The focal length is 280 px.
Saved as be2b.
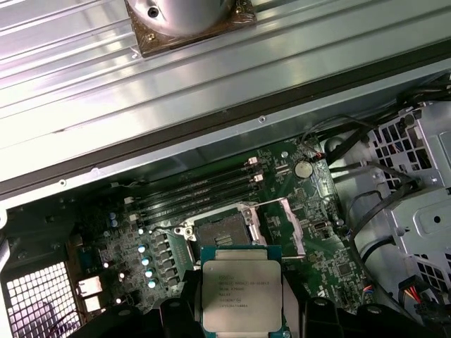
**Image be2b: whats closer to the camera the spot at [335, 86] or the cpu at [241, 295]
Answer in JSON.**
{"answer": "cpu at [241, 295]"}

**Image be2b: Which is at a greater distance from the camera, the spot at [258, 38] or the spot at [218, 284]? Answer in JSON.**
{"answer": "spot at [258, 38]"}

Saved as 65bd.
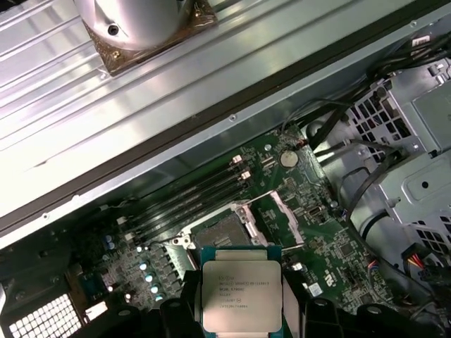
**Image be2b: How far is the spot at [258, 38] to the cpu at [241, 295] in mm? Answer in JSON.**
{"answer_mm": 326}

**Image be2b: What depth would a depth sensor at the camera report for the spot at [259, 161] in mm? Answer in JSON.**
{"answer_mm": 326}

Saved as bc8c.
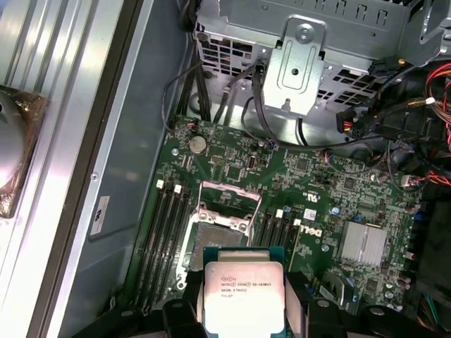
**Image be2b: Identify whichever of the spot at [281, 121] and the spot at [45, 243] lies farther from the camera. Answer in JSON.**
{"answer": "spot at [45, 243]"}

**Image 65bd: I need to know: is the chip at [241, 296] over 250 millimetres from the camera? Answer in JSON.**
{"answer": false}

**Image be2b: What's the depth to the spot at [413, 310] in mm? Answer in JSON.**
{"answer_mm": 282}

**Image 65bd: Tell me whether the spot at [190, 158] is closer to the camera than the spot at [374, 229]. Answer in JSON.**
{"answer": true}

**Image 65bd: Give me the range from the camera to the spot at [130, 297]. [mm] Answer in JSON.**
{"answer_mm": 316}

